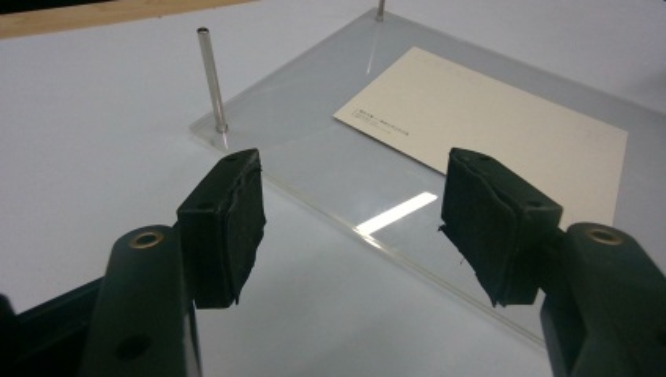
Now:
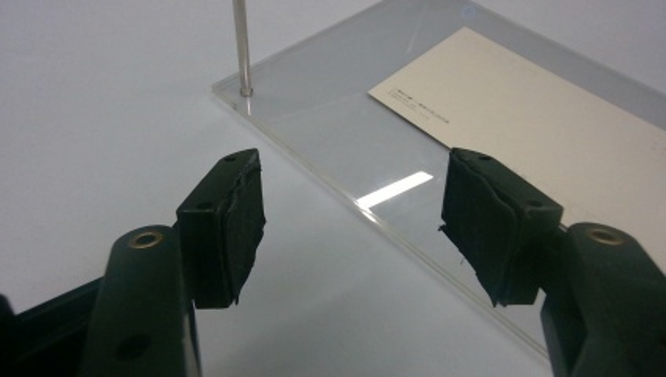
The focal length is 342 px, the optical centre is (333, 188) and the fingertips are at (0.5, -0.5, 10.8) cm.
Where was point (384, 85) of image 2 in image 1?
[347, 107]
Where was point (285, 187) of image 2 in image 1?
[273, 215]
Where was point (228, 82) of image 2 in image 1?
[204, 121]
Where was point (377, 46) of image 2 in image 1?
[338, 71]
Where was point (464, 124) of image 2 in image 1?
[423, 135]
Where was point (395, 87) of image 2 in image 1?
[357, 108]
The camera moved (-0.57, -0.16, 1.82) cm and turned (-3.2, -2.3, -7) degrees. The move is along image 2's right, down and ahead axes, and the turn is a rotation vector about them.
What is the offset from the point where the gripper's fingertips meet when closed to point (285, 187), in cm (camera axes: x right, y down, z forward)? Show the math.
In image 1: (273, 215)
Lens distortion: small
Corrected for the turn = (273, 215) rotated by (3.2, 2.3, 7) degrees = (285, 189)
Disparity in y = 189 - 187 = 2 px, too small to triangulate
Depth by eye ≈ 17.4 cm
Right of the camera = (x - centre x) * depth / focal length = (285 - 333) * 17.4 / 342 = -2.4 cm
Down from the camera = (y - centre y) * depth / focal length = (187 - 188) * 17.4 / 342 = -0.1 cm
Offset = (right, down, depth) - fingertips = (-2.4, -0.1, 17.4) - (0.5, -0.5, 10.8) = (-2.9, 0.4, 6.6) cm
Between the fingers? no
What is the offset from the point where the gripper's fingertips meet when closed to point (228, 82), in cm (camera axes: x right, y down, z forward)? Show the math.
In image 1: (204, 121)
Lens distortion: small
Corrected for the turn = (204, 121) rotated by (3.2, 2.3, 7) degrees = (228, 88)
Disparity in y = 88 - 82 = 6 px, too small to triangulate
Depth by eye ≈ 21.7 cm
Right of the camera = (x - centre x) * depth / focal length = (228 - 333) * 21.7 / 342 = -6.7 cm
Down from the camera = (y - centre y) * depth / focal length = (82 - 188) * 21.7 / 342 = -6.7 cm
Offset = (right, down, depth) - fingertips = (-6.7, -6.7, 21.7) - (0.5, -0.5, 10.8) = (-7.2, -6.2, 10.9) cm
Between the fingers? no
